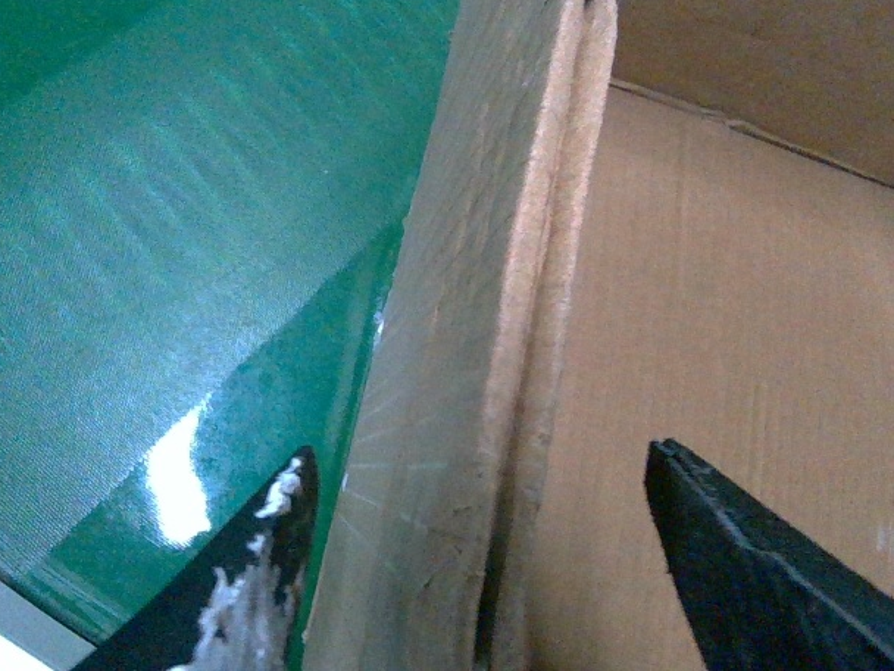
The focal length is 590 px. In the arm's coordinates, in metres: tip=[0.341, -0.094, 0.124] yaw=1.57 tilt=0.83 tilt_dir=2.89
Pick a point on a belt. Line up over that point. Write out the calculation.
Belt: pixel (174, 186)
Spot straight below the gripper: (489, 465)
Offset right in the picture ≈ -0.087 m
Offset up in the picture ≈ 0.134 m
Picture right, in the arm's axes = (cos(yaw), sin(yaw)) = (cos(1.57), sin(1.57)) = (0.001, 1.000)
Picture up, in the arm's axes = (-sin(yaw), cos(yaw)) = (-1.000, 0.001)
Move = offset right × picture right + offset up × picture up = -0.087 × (0.001, 1.000) + 0.134 × (-1.000, 0.001) = (-0.134, -0.087) m
Goal = tip + move = (0.341, -0.094) + (-0.134, -0.087) = (0.207, -0.181) m
Distance to move = √((-0.134)² + (-0.087)²) = 0.160 m
Already lined up (within 0.02 m)? 0.160 ≥ 0.02, so no
